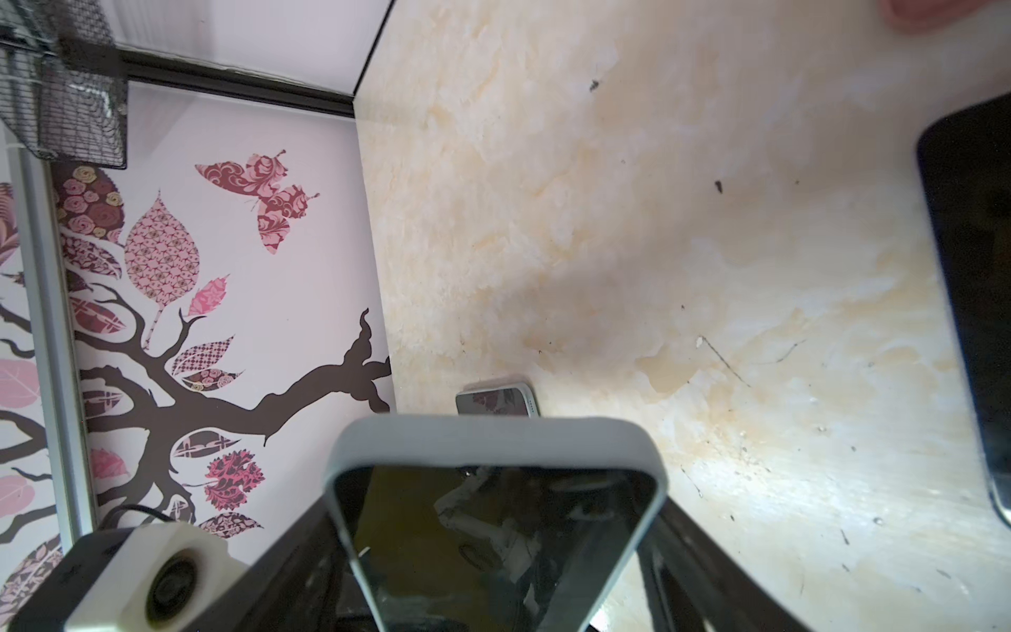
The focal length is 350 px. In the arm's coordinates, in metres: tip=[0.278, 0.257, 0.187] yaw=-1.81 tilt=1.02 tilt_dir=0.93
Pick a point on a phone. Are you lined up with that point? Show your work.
Phone: pixel (503, 400)
Spot straight below the gripper: (762, 383)
Error right in the image: about -0.215 m
Error up in the image: about -0.076 m
Image right, in the arm's axes = (cos(yaw), sin(yaw)) = (cos(-1.81), sin(-1.81)) = (-0.237, -0.972)
Image up, in the arm's axes = (-sin(yaw), cos(yaw)) = (0.972, -0.237)
Move = error right * image right + error up * image up = -0.215 * (-0.237, -0.972) + (-0.076) * (0.972, -0.237) = (-0.023, 0.227) m
Goal = tip + move = (0.278, 0.257) + (-0.023, 0.227) = (0.255, 0.484) m
Length of the move = sqrt((-0.023)^2 + 0.227^2) = 0.228 m
Lined up (within 0.02 m)? 0.228 >= 0.02, so no
